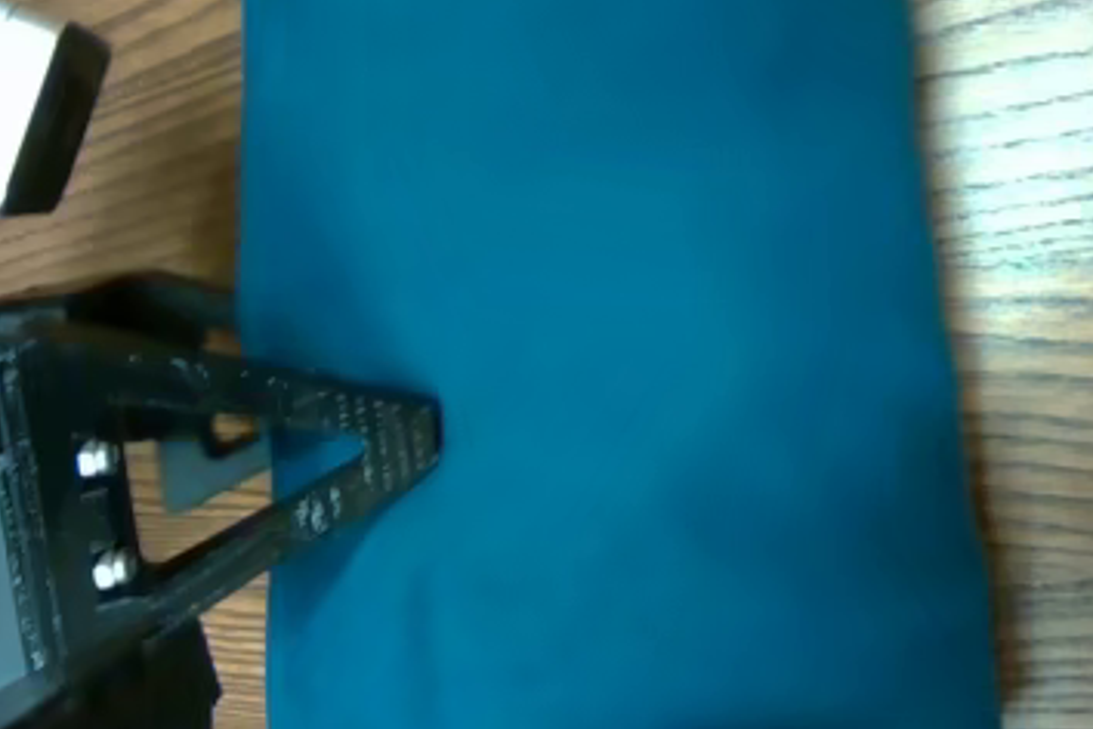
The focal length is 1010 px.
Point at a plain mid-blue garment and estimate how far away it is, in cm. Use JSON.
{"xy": [634, 659], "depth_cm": 21.9}
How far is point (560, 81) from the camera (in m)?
0.227
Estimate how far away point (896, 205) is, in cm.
22.6
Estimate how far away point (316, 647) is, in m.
0.243
